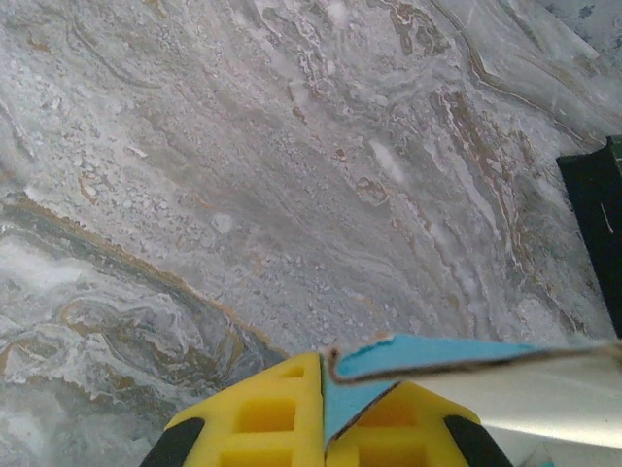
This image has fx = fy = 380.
What's the distance to the spot at <255, 325> from the camera position? Roughly is fine.
Around 19 centimeters.

Please tell me the depth of the spot at <147, 97> as seen from the camera. Roughly is fine.
Maybe 20 centimeters.

please estimate depth for the spot at <468, 248>
Roughly is fine.
The depth is 26 centimeters.

In this picture, how far from the camera is the spot at <417, 78>? Roughly is fine.
Around 28 centimeters.

Need depth of the spot at <69, 70> from the camera. Roughly is fine.
18 centimeters.

